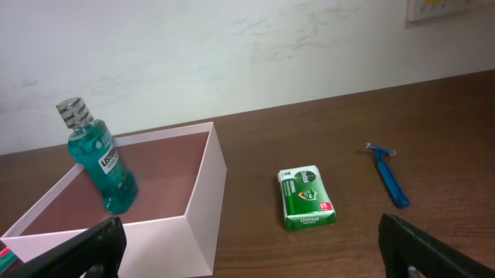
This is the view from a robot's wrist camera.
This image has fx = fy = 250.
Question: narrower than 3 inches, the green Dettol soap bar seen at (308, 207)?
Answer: Yep

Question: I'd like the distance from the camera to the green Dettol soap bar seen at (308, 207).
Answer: Somewhere near 11.4 inches.

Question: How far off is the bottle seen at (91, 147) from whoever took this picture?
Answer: The camera is 12.9 inches from the bottle seen at (91, 147).

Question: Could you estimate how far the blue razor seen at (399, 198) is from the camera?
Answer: Roughly 11.7 inches from the viewpoint.

